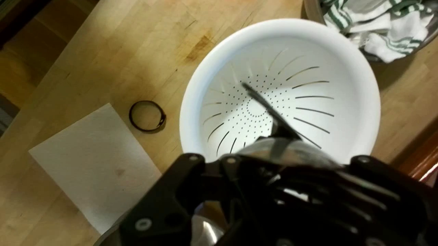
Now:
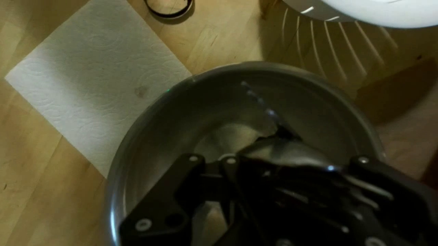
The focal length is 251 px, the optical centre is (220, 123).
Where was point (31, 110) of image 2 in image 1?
[43, 173]
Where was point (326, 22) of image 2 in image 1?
hidden
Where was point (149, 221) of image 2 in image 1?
on the gripper
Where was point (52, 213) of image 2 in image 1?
[49, 235]
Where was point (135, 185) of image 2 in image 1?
out of view
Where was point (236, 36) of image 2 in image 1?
hidden
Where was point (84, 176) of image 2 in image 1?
[73, 217]
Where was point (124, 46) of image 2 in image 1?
[112, 143]
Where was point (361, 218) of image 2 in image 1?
on the gripper
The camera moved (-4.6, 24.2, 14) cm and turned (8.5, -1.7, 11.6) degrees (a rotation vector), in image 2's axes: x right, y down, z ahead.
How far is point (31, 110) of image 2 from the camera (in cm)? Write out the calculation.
Match in image 1: (43, 173)
Lens distortion: small
Without the rotation = (43, 173) rotated by (-8.5, 1.7, -11.6) degrees = (63, 247)
Shift in y = 247 - 110 = 137 px
Pixels from centre = 247 - 123 = 124 px
Depth = (focal length · move down - pixels from centre · move ahead) / shift = (251 · 24.2 - 124 · 14) / 137 = (6074.2 - 1736) / 137 = 4338.2 / 137 = 31.7 cm
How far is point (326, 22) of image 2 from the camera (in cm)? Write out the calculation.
Match in image 1: hidden, so can't triangulate
Depth ≈ 34.9 cm
